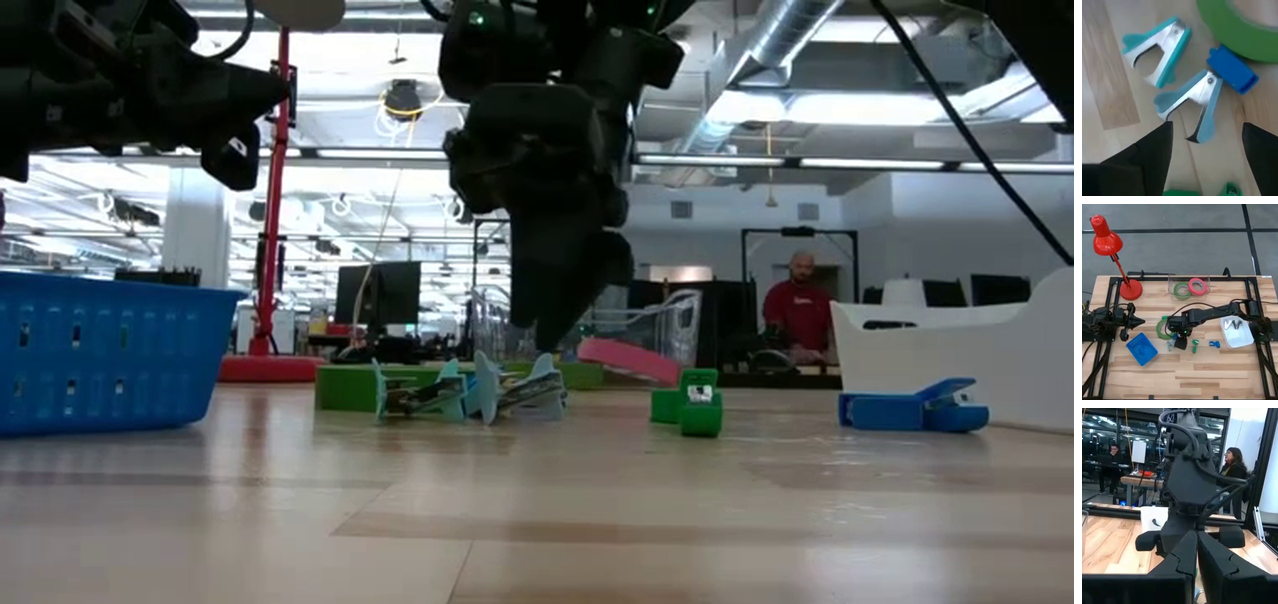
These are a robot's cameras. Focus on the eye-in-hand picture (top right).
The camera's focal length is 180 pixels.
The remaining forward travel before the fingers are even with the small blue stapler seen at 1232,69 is 2.3 cm.
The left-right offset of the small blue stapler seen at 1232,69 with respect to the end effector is 1.6 cm to the right.
